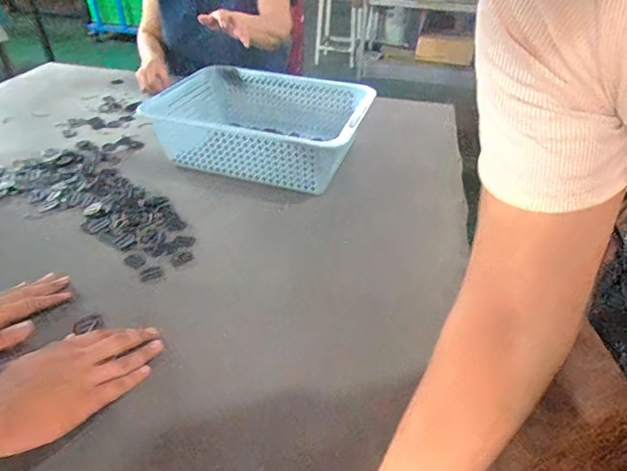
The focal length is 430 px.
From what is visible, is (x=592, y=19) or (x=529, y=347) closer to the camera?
(x=592, y=19)

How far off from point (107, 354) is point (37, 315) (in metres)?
0.136

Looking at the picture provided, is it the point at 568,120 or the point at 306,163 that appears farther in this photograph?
the point at 306,163

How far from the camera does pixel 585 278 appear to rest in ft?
0.903

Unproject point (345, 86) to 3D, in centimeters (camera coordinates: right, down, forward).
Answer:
(6.5, -30.6, 87.4)

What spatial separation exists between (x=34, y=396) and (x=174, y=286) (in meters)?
0.247

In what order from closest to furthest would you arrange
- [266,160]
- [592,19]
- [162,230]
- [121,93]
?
[592,19], [162,230], [266,160], [121,93]

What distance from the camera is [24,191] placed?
2.426 ft

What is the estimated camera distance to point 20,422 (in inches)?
13.93

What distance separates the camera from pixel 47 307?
530 mm

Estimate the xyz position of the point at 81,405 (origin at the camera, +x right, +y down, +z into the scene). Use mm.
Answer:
(-218, 160, 400)

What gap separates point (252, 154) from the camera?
2.449 feet

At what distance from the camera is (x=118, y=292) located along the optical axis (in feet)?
1.875

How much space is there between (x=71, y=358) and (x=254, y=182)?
0.445 m

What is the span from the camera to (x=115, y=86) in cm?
112.9

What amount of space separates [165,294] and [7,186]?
398 millimetres

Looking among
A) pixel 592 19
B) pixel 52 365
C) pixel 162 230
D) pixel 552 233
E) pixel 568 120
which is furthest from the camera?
pixel 162 230

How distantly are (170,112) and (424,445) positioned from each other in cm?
75.1

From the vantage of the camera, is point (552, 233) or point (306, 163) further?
point (306, 163)

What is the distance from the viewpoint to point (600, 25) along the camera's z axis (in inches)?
7.16

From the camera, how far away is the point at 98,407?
0.415 meters

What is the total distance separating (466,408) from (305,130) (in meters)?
0.758

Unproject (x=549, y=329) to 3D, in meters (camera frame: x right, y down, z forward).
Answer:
(0.158, 0.063, 0.286)
